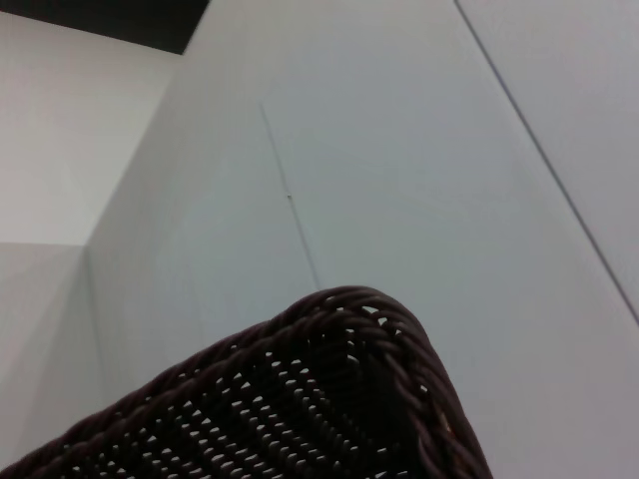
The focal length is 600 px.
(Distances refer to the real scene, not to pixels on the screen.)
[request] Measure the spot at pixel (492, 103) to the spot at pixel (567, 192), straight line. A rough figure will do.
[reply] ~13 cm.
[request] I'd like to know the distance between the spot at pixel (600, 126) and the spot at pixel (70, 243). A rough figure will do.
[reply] ~128 cm.
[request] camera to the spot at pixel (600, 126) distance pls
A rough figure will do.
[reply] ~50 cm.
